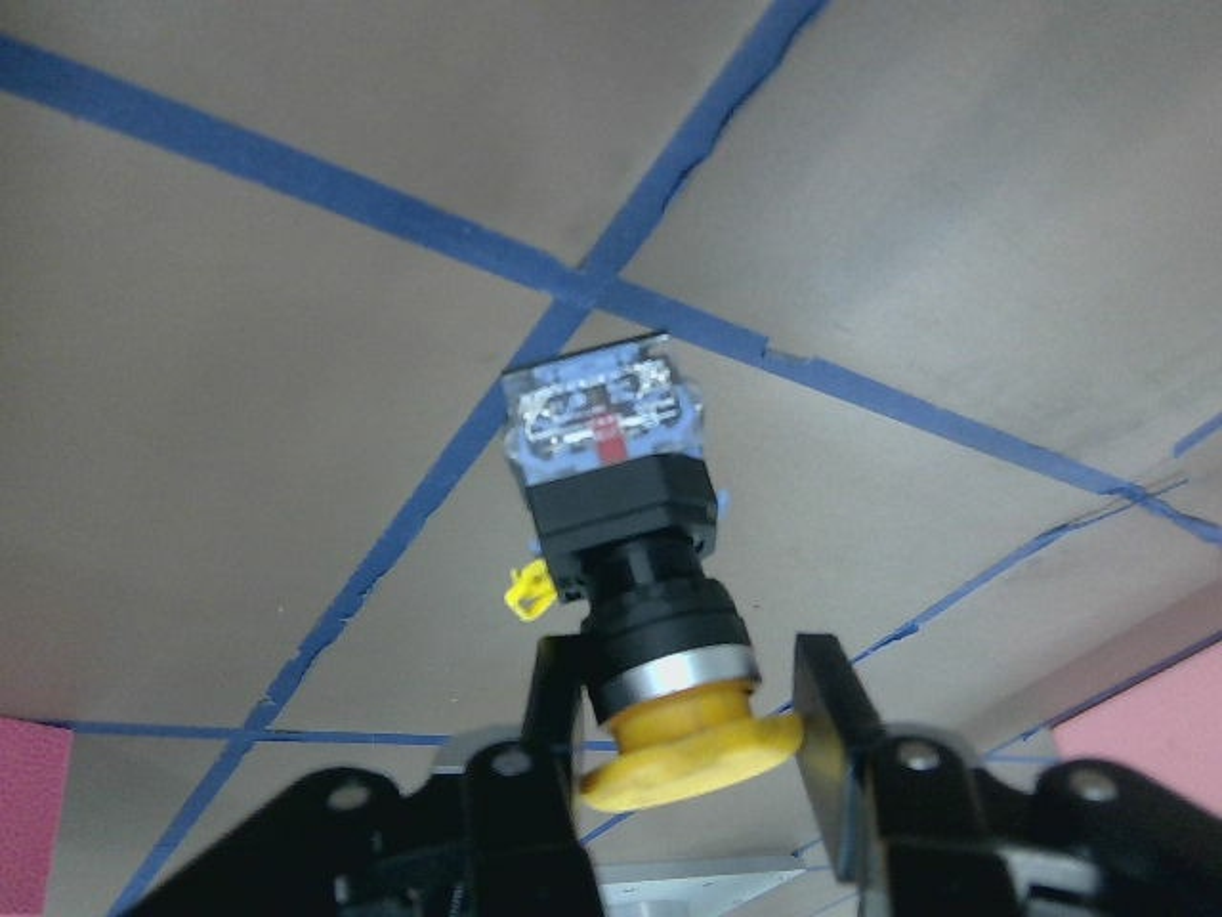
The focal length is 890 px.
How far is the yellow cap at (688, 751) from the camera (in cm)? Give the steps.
Physical span ≈ 1.6 cm
Opposite edges: (672, 694), (701, 793)
Apparent span = √((701 − 672)² + (793 − 694)²) = 103 px
Distance from the camera = focal length × physical span ÷ apparent span = 890 × 1.6 ÷ 103 = 13.8 cm
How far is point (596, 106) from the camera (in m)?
0.17
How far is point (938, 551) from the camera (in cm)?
35.3
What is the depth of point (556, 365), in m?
0.16
